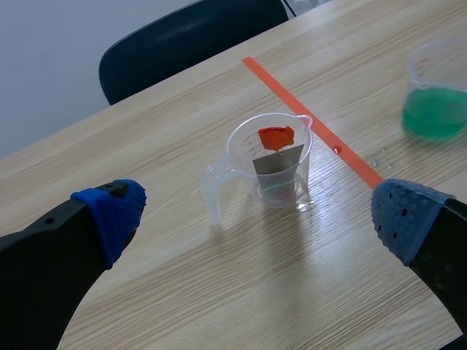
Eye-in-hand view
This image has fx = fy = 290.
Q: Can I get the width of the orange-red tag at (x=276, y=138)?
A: 0.9 inches
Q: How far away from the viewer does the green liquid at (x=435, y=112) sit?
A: 12.9 inches
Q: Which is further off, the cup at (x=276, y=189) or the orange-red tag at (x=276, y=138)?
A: The cup
